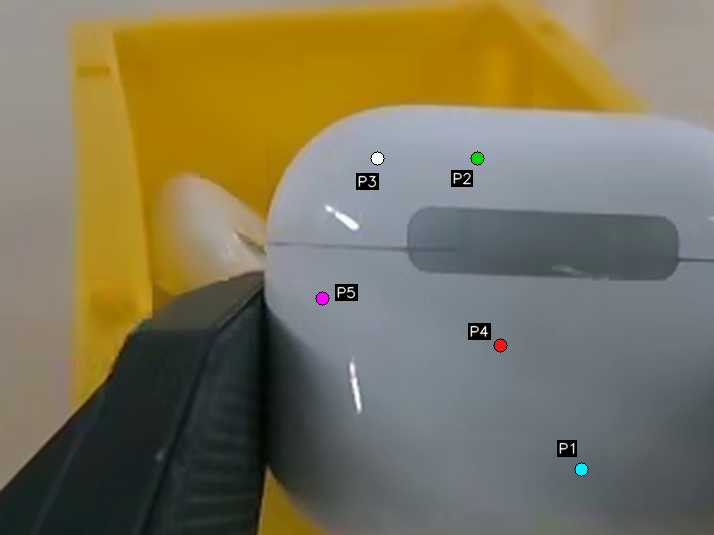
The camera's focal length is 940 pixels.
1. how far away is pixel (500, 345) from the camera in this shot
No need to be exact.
9 cm
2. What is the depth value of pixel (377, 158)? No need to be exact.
9 cm
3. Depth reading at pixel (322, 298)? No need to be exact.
9 cm
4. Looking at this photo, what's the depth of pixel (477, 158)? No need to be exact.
9 cm
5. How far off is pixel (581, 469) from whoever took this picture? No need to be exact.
9 cm
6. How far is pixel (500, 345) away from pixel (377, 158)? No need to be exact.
2 cm
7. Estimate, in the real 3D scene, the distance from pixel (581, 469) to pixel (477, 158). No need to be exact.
3 cm
